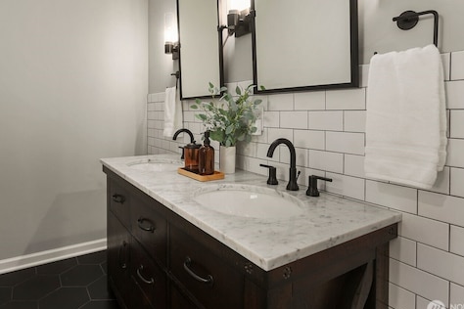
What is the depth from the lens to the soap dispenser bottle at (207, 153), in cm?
152.5
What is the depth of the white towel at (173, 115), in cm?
229.7
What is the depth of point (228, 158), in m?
1.57
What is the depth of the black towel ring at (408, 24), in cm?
95.1
